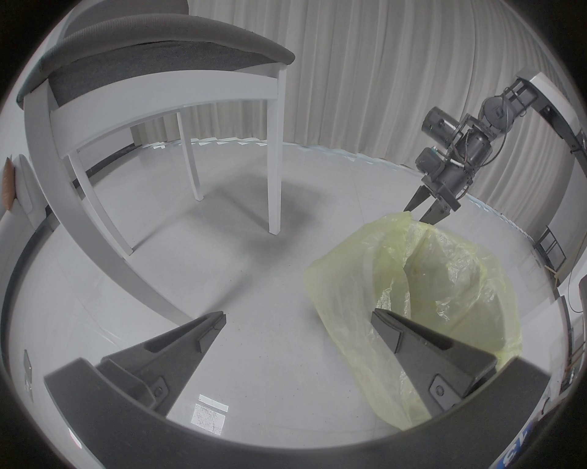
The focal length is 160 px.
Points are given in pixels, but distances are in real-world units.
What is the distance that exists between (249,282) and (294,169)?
69.6cm

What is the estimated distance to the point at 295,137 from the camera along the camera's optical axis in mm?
1182

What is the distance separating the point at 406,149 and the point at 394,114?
0.306 metres

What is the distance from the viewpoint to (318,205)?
2.014ft

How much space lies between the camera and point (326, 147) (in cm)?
119.5

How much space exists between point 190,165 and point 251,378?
2.107 ft

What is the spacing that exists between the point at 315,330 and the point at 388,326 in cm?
28.1

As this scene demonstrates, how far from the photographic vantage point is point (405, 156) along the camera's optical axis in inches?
42.37

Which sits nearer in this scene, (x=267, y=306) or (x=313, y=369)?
(x=313, y=369)

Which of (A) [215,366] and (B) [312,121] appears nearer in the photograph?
(A) [215,366]

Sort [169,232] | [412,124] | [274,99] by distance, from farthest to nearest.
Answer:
[412,124]
[169,232]
[274,99]

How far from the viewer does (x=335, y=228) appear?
0.528m

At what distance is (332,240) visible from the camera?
1.609ft

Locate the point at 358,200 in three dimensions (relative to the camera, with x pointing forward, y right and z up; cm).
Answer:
(68.0, 29.1, 16.3)

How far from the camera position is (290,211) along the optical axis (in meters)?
0.573

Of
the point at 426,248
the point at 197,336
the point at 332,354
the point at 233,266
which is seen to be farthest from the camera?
the point at 233,266

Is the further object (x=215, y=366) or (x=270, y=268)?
(x=270, y=268)

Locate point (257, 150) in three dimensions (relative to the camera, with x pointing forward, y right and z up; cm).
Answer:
(108.2, -27.0, 64.5)

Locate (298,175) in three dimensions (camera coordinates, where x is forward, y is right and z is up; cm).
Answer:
(79.7, 2.4, 31.6)

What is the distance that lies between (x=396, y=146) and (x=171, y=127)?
7.075 ft

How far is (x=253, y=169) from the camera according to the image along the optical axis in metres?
0.818

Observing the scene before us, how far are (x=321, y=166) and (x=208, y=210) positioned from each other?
2.305ft

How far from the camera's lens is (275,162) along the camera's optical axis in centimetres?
32.8
